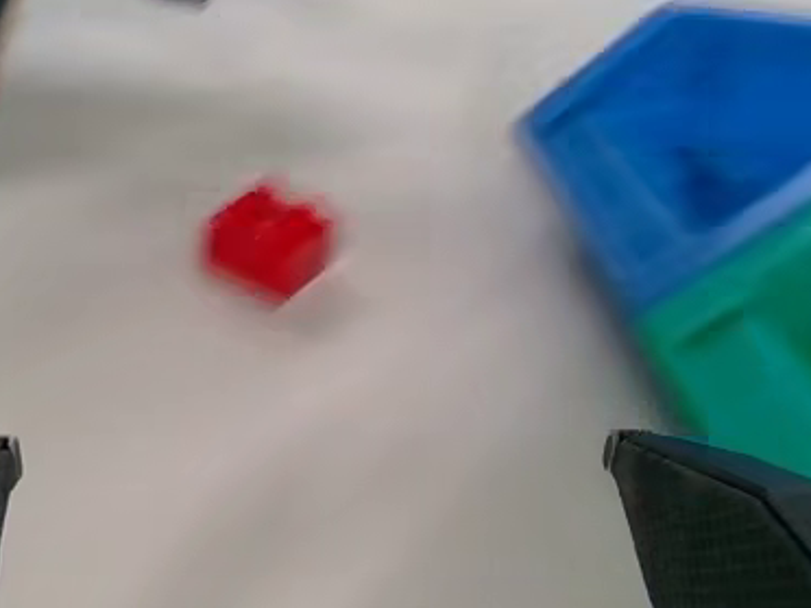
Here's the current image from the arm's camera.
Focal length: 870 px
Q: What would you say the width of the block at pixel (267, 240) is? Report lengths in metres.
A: Looks like 0.038 meters.
